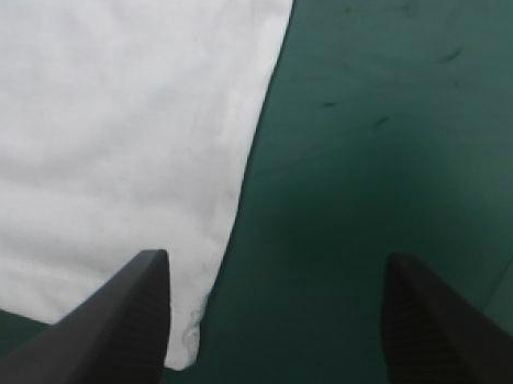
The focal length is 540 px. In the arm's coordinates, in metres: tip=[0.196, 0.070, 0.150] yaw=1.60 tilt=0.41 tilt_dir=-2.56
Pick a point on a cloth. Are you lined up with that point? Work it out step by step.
Cloth: pixel (99, 44)
Spot straight below the gripper: (317, 237)
Offset right in the image ≈ -0.085 m
Offset up in the image ≈ 0.069 m
Image right, in the arm's axes = (cos(yaw), sin(yaw)) = (cos(1.60), sin(1.60)) = (-0.029, 1.000)
Image up, in the arm's axes = (-sin(yaw), cos(yaw)) = (-1.000, -0.029)
Move = offset right × image right + offset up × image up = -0.085 × (-0.029, 1.000) + 0.069 × (-1.000, -0.029) = (-0.067, -0.087) m
Target = tip + move = (0.196, 0.070) + (-0.067, -0.087) = (0.129, -0.017) m
Length of the move = √((-0.067)² + (-0.087)²) = 0.110 m
Lined up (within 0.02 m)? 0.110 ≥ 0.02, so no
